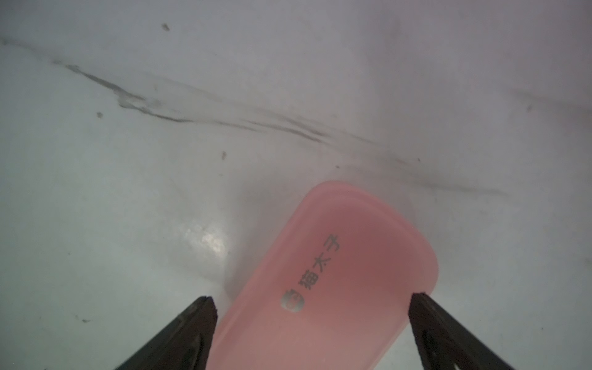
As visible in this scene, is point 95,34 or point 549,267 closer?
point 95,34

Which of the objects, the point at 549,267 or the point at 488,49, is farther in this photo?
the point at 549,267

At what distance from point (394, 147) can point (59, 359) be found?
0.198 m

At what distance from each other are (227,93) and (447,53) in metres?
0.104

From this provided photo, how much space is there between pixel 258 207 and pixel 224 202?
0.65 inches

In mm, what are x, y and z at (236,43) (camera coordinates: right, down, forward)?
(-29, -58, 90)

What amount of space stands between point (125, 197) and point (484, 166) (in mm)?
178

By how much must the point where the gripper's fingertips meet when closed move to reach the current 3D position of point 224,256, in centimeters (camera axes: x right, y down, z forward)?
(-4.0, -1.7, 1.0)

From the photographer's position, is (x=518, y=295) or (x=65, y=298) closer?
(x=65, y=298)

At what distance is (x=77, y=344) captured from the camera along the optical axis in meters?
0.106

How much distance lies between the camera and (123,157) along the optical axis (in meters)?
0.094

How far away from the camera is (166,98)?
0.300 feet

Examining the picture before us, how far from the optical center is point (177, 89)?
9.1cm

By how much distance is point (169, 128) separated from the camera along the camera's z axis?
9.3cm

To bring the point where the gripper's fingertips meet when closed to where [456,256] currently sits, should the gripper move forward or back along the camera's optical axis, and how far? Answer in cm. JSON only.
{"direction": "forward", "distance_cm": 2.0}

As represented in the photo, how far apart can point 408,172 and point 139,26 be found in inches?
5.32

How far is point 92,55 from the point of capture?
87 millimetres

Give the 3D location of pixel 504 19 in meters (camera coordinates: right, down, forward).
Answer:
(0.094, -0.074, 0.097)

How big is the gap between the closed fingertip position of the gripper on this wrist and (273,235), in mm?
32

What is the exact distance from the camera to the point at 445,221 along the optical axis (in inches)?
4.40

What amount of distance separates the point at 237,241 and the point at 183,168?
42mm

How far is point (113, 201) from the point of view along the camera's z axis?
0.096 m

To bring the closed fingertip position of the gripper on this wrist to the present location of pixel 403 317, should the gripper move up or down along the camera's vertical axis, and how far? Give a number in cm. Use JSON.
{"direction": "down", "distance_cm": 1.8}

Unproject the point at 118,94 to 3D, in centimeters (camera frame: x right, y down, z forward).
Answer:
(-8.1, -3.7, 9.0)

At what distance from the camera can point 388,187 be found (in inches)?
4.18
